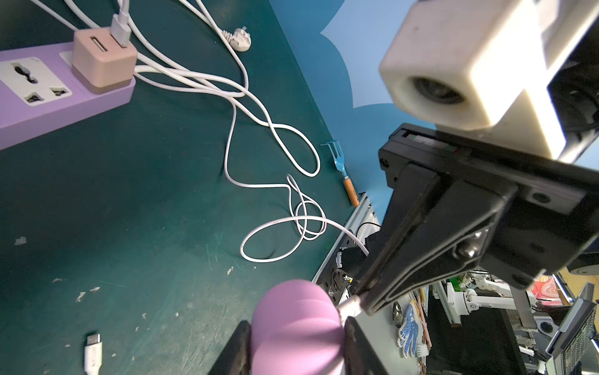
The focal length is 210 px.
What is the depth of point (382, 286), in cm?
12.8
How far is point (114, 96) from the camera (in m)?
0.22
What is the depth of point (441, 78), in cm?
6.3
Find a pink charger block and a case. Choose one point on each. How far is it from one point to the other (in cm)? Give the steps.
Pink charger block: at (102, 62), depth ≈ 18.0 cm
Case: at (298, 324), depth ≈ 7.7 cm
Gap in the image plane ≈ 22.8 cm
Depth gap = 18.0 - 7.7 = 10.3 cm
Total distance = sqrt(gap in the image plane^2 + depth gap^2) = sqrt(22.8^2 + 10.3^2) = 25.0 cm
